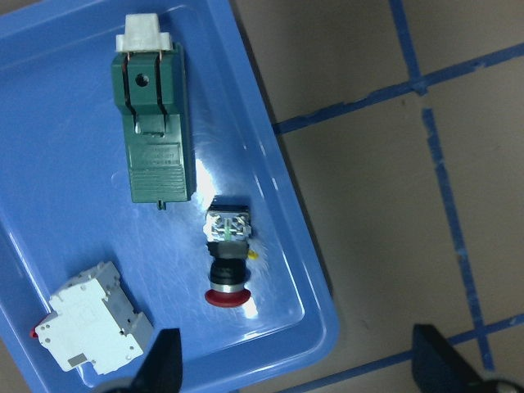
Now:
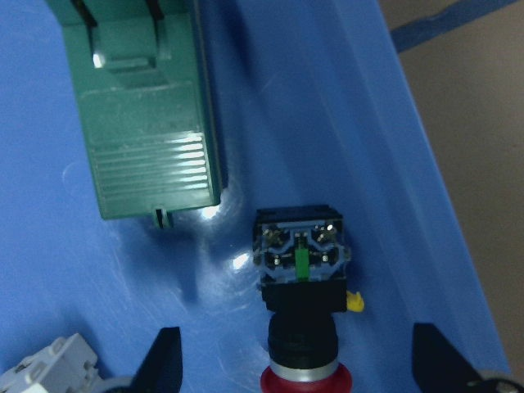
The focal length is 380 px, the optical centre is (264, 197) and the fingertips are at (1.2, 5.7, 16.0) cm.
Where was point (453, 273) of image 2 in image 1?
[300, 245]
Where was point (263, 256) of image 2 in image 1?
[209, 228]
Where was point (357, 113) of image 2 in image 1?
[260, 163]
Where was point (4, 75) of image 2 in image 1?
[87, 124]
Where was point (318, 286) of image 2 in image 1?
[235, 245]
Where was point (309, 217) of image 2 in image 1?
[233, 211]
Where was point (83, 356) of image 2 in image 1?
[114, 273]
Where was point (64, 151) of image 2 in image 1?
[113, 165]
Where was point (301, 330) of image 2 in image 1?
[226, 266]
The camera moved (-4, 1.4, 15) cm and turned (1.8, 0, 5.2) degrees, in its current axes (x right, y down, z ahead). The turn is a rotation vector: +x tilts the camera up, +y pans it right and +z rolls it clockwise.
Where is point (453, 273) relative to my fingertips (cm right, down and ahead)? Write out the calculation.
Same point in image 1: (300, 245)
Lens distortion: small
With the camera's turn undone = (300, 245) rotated by (-1.8, 0, -5.2) degrees = (305, 254)
Parallax in x = 305 - 453 = -148 px
Pixels from centre = 305 - 264 = 41 px
Depth = (focal length × move right - pixels from centre × move ahead) / parallax = (380 × (-4) - 41 × 15) / (-148) = (-1520 - 615) / (-148) = -2135 / (-148) = 14.4 cm
Right of the camera = (x - centre x) × depth / focal length = (453 - 264) × 14.4 / 380 = 7.2 cm
Down from the camera = (y - centre y) × depth / focal length = (273 - 197) × 14.4 / 380 = 2.9 cm
From the fingertips = (right, down, depth) - fingertips = (7.2, 2.9, 14.4) - (1.2, 5.7, 16.0) = (6.0, -2.8, -1.6) cm
Would the fingertips close on that exact spot? no
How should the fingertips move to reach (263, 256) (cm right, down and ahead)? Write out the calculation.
Same point in image 1: (209, 228)
Lens distortion: small
With the camera's turn undone = (209, 228) rotated by (-1.8, 0, -5.2) degrees = (212, 245)
Parallax in x = 212 - 263 = -51 px
Pixels from centre = 212 - 264 = -52 px
Depth = (focal length × move right - pixels from centre × move ahead) / parallax = (380 × (-4) - (-52) × 15) / (-51) = (-1520 - (-780)) / (-51) = -740 / (-51) = 14.5 cm
Right of the camera = (x - centre x) × depth / focal length = (263 - 264) × 14.5 / 380 = 0.0 cm
Down from the camera = (y - centre y) × depth / focal length = (256 - 197) × 14.5 / 380 = 2.3 cm
From the fingertips = (right, down, depth) - fingertips = (0.0, 2.3, 14.5) - (1.2, 5.7, 16.0) = (-1.2, -3.4, -1.5) cm
Would the fingertips close on that exact spot? no
